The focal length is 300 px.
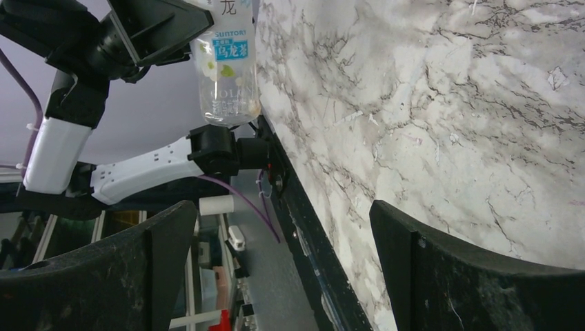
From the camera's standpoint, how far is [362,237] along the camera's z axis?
32.7cm

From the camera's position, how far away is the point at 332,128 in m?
0.378

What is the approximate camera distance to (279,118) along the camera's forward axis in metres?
0.559

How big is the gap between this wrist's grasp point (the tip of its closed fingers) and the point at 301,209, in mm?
342

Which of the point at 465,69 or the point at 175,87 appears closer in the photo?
the point at 465,69

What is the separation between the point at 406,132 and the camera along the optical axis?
25.9 cm

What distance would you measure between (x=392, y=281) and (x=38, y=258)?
2.610 metres

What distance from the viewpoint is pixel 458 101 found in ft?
0.693

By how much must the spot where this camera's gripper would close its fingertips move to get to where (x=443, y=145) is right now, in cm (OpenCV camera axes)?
(11.9, -3.5, 7.5)

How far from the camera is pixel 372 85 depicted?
11.85 inches

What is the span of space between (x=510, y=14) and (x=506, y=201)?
113 millimetres

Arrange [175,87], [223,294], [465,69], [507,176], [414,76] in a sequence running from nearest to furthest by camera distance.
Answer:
[507,176] → [465,69] → [414,76] → [175,87] → [223,294]

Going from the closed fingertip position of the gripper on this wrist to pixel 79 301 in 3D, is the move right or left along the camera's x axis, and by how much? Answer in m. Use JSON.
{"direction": "left", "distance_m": 0.043}

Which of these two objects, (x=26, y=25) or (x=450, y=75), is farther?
(x=26, y=25)

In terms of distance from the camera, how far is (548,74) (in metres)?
0.160

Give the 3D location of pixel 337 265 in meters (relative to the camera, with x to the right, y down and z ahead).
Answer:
(0.055, 0.126, 0.382)

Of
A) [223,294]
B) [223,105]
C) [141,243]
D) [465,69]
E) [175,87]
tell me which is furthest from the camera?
[223,294]

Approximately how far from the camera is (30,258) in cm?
205.4

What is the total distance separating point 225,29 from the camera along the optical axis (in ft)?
0.868

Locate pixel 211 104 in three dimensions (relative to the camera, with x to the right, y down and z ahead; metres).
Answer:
(-0.084, -0.064, 0.301)

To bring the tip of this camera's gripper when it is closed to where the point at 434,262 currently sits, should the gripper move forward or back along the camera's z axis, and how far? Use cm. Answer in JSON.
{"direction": "back", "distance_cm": 6.7}

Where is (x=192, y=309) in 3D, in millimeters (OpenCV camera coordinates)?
(-684, 945, 1980)

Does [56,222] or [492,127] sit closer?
[492,127]

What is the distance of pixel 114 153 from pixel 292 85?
1.946 ft

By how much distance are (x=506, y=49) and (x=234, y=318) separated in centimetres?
102.6

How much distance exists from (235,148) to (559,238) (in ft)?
1.565

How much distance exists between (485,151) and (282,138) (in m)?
0.385
